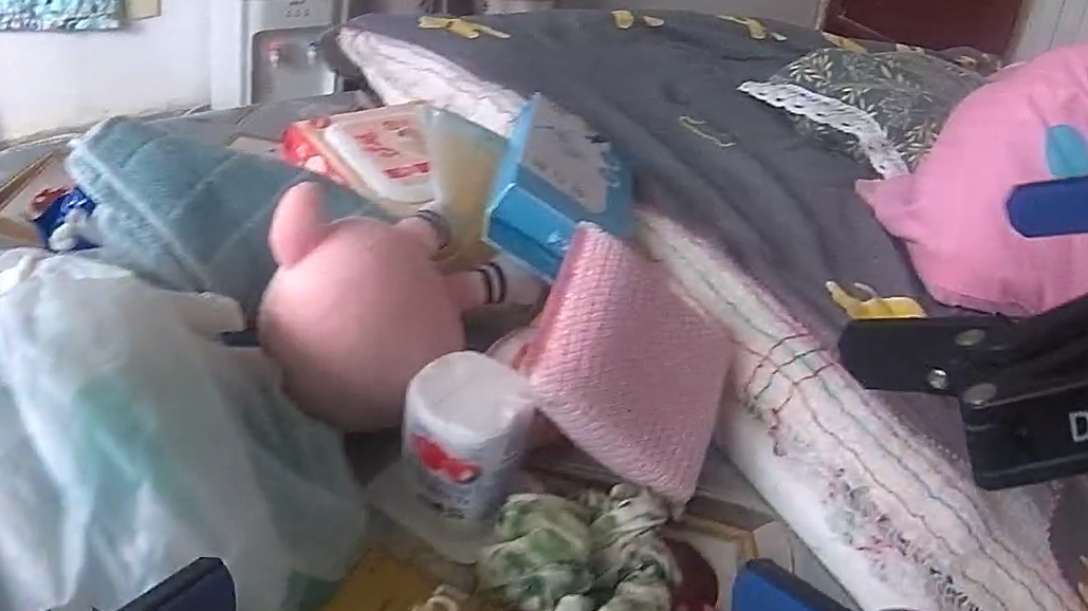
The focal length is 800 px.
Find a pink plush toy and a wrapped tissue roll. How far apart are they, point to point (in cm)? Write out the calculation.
Pink plush toy: pixel (350, 317), depth ≈ 29.6 cm
Wrapped tissue roll: pixel (466, 433), depth ≈ 28.5 cm
Offset across the image ≈ 6.1 cm
Depth offset = 29.6 - 28.5 = 1.1 cm
Distance = √(offset across the image² + depth offset²) = √(6.1² + 1.1²) = 6.2 cm
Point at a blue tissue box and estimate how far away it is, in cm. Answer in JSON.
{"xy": [540, 190], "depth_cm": 35.8}
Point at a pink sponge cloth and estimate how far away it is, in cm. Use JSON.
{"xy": [625, 359], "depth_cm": 30.4}
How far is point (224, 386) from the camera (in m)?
0.256
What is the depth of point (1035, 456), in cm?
12.7
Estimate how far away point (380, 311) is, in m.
0.300
